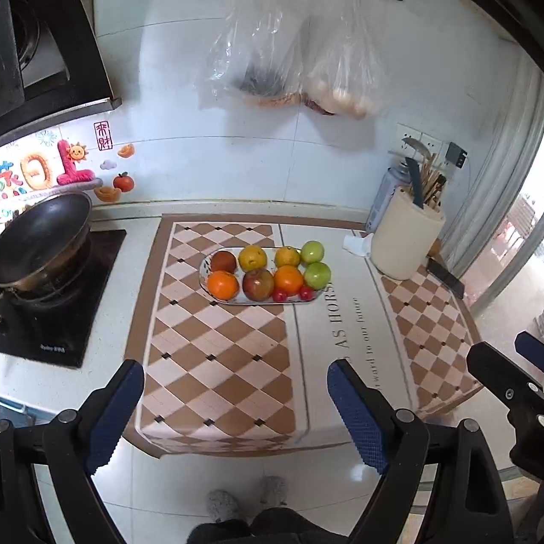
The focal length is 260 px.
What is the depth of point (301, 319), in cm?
51.4
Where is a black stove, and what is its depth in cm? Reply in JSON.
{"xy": [20, 307], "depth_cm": 49.2}
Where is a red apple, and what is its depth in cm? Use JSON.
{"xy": [258, 284], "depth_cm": 48.8}
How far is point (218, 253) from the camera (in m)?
0.539
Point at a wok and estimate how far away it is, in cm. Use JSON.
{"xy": [39, 243], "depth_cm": 53.8}
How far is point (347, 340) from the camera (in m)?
0.485
